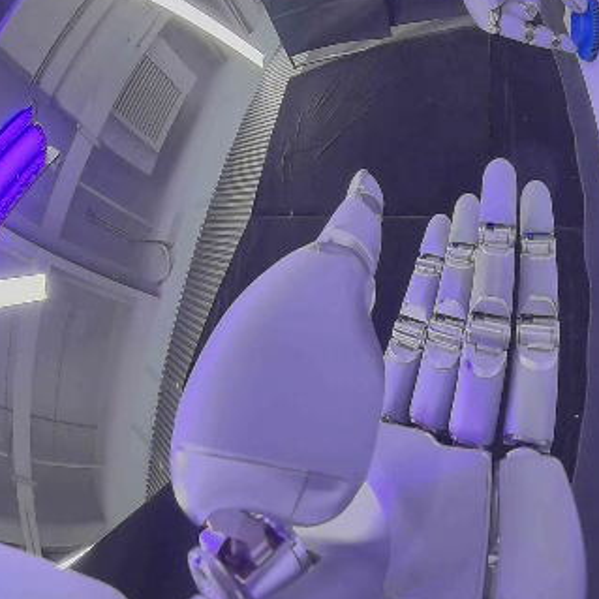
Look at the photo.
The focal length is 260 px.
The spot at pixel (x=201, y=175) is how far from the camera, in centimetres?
171.4 centimetres

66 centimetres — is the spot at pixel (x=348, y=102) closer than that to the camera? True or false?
false

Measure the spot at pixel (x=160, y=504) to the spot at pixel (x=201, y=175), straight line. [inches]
63.2 inches

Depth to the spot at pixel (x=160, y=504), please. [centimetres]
68.9 centimetres

